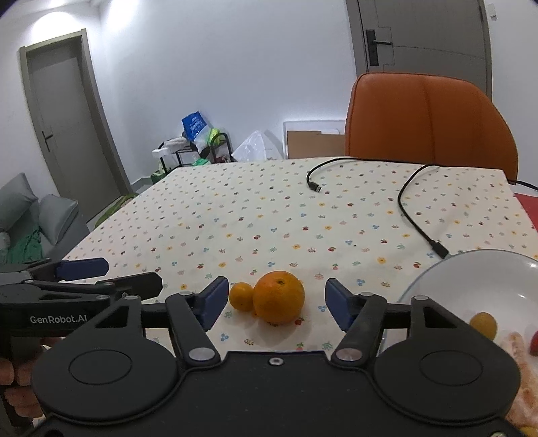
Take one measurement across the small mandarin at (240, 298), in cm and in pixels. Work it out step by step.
Actual span ≈ 2.5 cm
Edge pixels: (240, 312), (241, 282)
Span in the image = sqrt((241 - 240)^2 + (312 - 282)^2) = 30 px
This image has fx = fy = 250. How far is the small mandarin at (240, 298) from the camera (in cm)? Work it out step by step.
Depth = focal length * actual span / span in the image = 250 * 2.5 / 30 = 20.8 cm
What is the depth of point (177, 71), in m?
1.655
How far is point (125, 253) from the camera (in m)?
0.307
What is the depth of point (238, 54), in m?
1.441
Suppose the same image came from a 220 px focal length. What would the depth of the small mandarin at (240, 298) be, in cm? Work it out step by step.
Depth = focal length * actual span / span in the image = 220 * 2.5 / 30 = 18.3 cm
